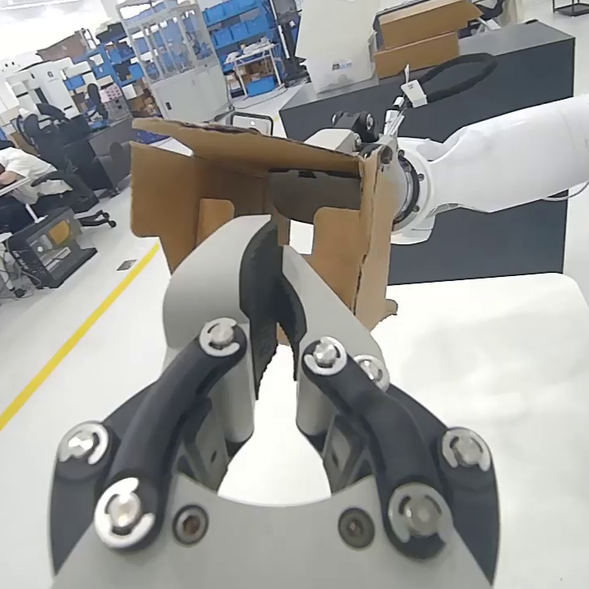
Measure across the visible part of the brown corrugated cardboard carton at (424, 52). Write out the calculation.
Physical span ≈ 21.0 cm
Opposite edges: (376, 66), (458, 44)
Span in pixels = √((458 − 376)² + (66 − 44)²) = 85 px
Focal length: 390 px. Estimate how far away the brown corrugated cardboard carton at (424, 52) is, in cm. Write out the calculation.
Depth = focal length × physical span ÷ span in pixels = 390 × 21.0 ÷ 85 = 96.4 cm
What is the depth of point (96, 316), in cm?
227.2
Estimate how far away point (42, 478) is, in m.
1.41
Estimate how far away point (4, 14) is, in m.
6.81
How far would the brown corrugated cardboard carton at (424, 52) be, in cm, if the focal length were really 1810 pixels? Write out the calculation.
Depth = focal length × physical span ÷ span in pixels = 1810 × 21.0 ÷ 85 = 447.2 cm
